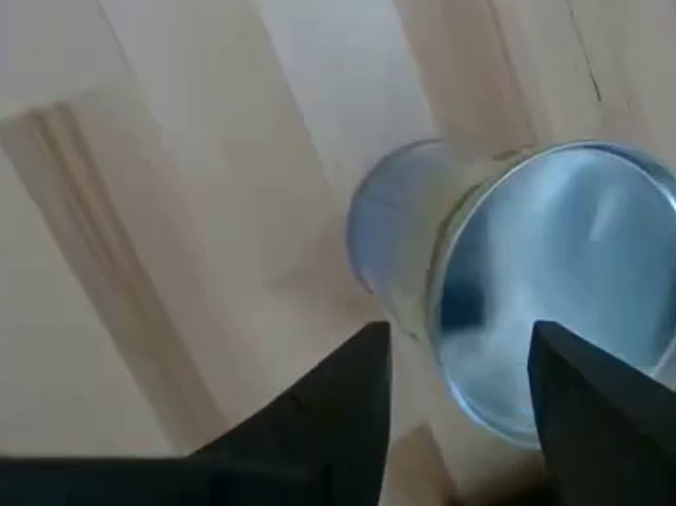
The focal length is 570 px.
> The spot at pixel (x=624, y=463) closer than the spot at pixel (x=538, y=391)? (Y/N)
Y
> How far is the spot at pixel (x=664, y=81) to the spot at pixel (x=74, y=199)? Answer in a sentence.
In the real scene, the spot at pixel (x=664, y=81) and the spot at pixel (x=74, y=199) are separated by 22.3 centimeters, point to point.
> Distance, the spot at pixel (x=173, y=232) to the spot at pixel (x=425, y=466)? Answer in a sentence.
distance from the spot at pixel (x=173, y=232) to the spot at pixel (x=425, y=466) is roughly 12.8 centimeters
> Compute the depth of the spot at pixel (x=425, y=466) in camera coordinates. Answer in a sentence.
The spot at pixel (x=425, y=466) has a depth from the camera of 22.0 centimeters.
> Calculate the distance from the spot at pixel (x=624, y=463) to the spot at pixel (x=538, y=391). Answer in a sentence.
The distance of the spot at pixel (x=624, y=463) from the spot at pixel (x=538, y=391) is about 3.0 centimeters.
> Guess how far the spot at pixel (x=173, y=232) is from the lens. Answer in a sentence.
The depth of the spot at pixel (x=173, y=232) is 19.5 centimeters.
